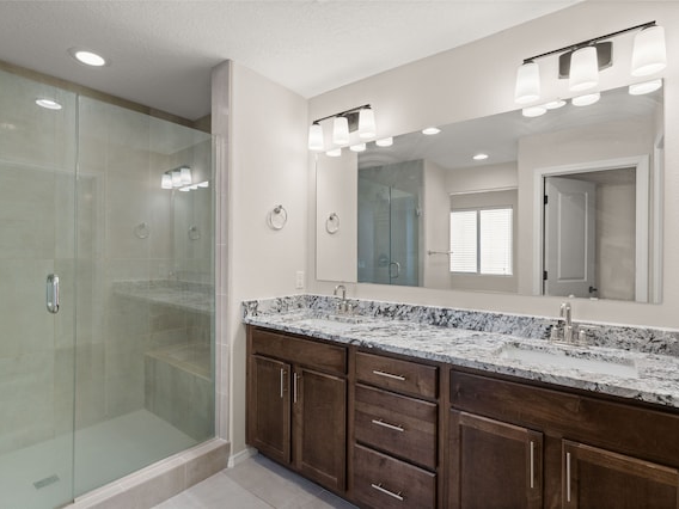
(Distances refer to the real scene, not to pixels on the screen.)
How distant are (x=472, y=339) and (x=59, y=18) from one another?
2.61 meters

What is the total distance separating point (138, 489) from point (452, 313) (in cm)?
186

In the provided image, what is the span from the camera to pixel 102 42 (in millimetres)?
2036

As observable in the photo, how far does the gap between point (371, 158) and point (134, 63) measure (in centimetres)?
162

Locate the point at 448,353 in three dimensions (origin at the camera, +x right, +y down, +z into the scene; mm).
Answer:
(456, 410, 1501)

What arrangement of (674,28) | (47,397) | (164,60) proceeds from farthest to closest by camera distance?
(164,60) > (47,397) > (674,28)

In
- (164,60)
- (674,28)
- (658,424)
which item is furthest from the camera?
(164,60)

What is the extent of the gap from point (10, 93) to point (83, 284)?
3.12 ft

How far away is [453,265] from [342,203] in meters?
0.93

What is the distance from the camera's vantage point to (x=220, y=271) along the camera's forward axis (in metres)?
2.27

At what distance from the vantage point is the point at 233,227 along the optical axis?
2.25 metres

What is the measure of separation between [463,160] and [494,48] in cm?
60

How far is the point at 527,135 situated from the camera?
186 cm

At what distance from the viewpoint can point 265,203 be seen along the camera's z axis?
96.6 inches

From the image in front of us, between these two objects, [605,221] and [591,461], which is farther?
[605,221]

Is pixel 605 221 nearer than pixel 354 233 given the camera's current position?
Yes

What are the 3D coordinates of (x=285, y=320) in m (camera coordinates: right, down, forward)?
(-0.33, 0.41, 2.21)

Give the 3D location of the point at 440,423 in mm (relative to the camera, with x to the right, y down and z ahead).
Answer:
(422, 706, 1505)

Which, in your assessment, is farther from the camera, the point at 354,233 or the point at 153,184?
the point at 354,233

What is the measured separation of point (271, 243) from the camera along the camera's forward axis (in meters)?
2.50

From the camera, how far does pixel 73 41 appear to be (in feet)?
6.62

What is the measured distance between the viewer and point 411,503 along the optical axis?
1.56 metres

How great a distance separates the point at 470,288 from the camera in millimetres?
2017
